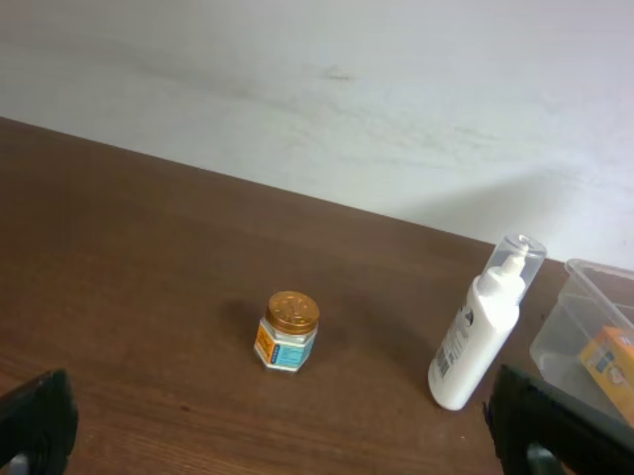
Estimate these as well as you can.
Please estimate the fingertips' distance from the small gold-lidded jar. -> approx. 211 mm
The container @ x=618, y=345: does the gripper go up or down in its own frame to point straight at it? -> down
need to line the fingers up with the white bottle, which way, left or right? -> right
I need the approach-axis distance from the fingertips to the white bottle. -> approx. 159 mm
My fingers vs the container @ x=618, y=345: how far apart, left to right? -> 242 mm right
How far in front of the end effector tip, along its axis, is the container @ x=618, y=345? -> approx. 174 mm
